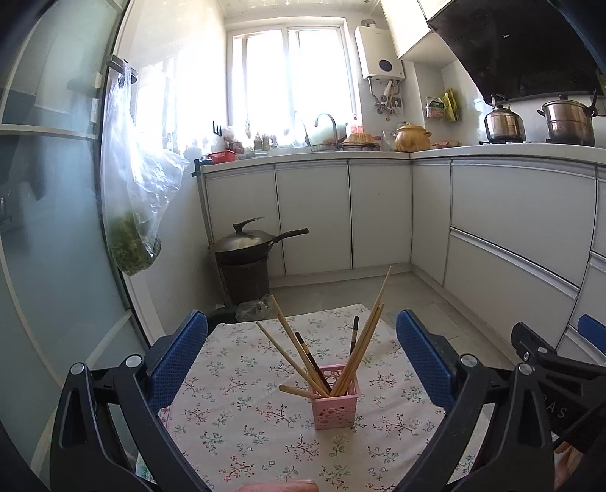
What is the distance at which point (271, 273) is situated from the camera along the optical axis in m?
1.388

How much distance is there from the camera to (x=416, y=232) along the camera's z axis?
1.312 meters

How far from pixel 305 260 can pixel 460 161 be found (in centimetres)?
99.5

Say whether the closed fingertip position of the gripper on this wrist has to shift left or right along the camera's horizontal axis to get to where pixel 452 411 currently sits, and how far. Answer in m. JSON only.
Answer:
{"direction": "right", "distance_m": 0.042}

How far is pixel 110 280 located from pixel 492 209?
1154 millimetres

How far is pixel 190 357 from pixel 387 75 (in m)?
2.055

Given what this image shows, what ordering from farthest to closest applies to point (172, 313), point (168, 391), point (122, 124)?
point (172, 313), point (122, 124), point (168, 391)

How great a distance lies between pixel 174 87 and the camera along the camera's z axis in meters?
0.779

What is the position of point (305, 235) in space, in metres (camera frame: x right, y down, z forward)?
(0.010, -0.066, 1.327)

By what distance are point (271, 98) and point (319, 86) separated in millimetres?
422

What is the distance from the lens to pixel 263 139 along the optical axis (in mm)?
1692

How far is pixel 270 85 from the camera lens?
1.643m

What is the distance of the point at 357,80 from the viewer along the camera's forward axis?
1541 mm

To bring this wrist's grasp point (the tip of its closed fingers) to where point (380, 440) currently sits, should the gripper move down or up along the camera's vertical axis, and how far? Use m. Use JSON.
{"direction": "down", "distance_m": 0.284}

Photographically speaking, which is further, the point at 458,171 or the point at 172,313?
the point at 458,171

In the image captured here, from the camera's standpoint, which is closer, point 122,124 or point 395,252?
point 122,124

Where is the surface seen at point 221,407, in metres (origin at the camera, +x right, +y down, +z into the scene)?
(-0.162, 0.316, 0.364)

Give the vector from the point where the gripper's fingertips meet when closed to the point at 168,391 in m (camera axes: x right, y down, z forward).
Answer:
(-0.051, 0.020, -0.065)

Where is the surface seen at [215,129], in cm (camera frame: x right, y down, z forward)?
(-60.4, -81.0, 137.8)

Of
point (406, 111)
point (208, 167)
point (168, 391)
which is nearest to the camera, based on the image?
point (168, 391)

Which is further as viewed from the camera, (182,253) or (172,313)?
(182,253)

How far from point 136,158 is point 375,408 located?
609mm

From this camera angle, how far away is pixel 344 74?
5.340ft

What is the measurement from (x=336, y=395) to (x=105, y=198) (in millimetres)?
498

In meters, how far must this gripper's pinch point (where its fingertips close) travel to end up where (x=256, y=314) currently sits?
0.855

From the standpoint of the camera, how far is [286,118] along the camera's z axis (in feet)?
5.642

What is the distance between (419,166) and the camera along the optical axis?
1.157 m
